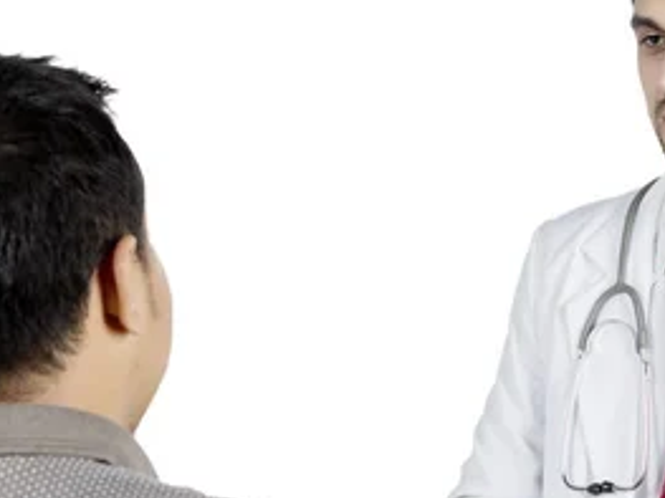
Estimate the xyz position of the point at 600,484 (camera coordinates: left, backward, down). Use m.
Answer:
(-0.36, -2.76, 0.31)

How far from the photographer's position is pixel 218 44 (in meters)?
4.63

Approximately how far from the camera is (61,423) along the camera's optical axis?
4.44ft

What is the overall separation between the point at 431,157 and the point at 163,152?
1.93 ft

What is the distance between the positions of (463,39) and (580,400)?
184 cm

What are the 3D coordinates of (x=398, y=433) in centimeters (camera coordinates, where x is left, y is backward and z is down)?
(-14, -455, 40)

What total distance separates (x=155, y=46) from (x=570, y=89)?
2.98 feet

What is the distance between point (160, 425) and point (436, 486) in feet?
2.03

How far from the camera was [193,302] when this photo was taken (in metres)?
4.63

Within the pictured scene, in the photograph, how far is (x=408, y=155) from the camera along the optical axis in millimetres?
4559

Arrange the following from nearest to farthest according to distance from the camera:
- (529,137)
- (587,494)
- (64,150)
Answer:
(64,150), (587,494), (529,137)

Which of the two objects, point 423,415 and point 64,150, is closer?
point 64,150

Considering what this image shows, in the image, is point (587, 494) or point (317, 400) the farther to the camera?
point (317, 400)

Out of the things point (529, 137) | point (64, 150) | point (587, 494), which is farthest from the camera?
point (529, 137)

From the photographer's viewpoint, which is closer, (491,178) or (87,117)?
(87,117)

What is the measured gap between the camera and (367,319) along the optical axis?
15.0ft

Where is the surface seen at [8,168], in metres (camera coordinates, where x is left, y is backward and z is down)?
(0.21, -1.36, -0.05)

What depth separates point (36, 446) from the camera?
134cm

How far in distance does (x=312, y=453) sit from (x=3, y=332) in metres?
3.29

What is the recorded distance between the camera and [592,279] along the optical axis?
115 inches

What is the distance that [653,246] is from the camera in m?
2.90

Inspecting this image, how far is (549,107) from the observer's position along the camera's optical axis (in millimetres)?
4455

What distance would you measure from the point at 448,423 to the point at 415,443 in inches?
3.5
